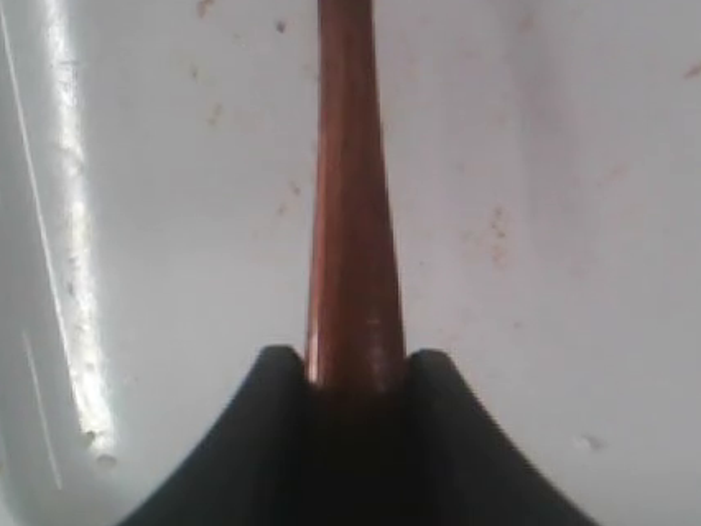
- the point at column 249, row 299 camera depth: 19.3 cm
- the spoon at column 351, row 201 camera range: 11.1 cm
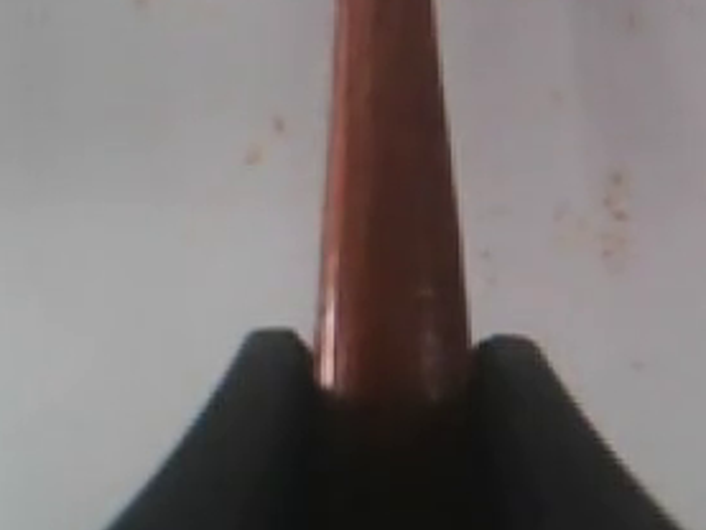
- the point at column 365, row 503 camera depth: 10.8 cm
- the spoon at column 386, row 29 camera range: 11.1 cm
